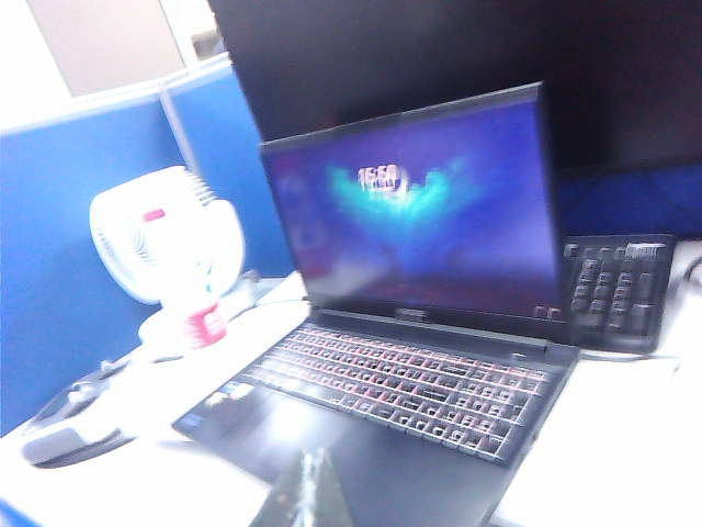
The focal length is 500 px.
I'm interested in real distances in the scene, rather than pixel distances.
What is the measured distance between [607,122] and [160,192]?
2.229 feet

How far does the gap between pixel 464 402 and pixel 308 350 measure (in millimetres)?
227

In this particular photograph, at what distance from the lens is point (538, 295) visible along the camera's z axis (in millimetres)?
455

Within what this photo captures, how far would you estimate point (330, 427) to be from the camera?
0.46 meters

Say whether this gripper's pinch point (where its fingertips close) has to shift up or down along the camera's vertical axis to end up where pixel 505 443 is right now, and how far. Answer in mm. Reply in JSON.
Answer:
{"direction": "down", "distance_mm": 101}

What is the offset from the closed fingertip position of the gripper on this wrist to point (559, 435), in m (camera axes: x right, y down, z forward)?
(0.168, 0.099, 0.299)

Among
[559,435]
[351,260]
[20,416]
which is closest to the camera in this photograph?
[559,435]

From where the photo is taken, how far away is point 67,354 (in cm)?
84.9

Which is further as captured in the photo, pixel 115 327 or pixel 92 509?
pixel 115 327

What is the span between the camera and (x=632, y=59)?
0.46 m

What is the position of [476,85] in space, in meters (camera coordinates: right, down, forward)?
(0.129, -0.191, 0.541)

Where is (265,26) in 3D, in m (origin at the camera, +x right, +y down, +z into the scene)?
(-0.118, -0.304, 0.648)

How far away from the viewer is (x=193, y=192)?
2.838ft

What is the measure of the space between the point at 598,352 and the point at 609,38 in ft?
0.95

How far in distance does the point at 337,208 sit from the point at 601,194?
1.214 feet

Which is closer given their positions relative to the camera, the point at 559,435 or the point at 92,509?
the point at 559,435

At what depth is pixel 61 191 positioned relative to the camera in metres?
0.86

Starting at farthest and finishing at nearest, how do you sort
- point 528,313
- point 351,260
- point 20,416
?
1. point 20,416
2. point 351,260
3. point 528,313

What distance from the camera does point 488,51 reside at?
0.52 m

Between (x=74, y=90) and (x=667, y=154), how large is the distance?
2131 mm

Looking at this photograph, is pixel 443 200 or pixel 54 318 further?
pixel 54 318

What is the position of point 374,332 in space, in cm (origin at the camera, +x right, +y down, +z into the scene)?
(2.1, 8.4, 59.6)

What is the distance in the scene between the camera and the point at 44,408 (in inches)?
28.72

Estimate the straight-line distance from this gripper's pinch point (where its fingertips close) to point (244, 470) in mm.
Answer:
390

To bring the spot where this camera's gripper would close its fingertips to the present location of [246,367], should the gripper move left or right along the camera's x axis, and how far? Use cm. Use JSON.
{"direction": "left", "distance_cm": 12.7}

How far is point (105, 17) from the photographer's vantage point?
202.2 cm

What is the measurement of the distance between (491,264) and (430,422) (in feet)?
0.51
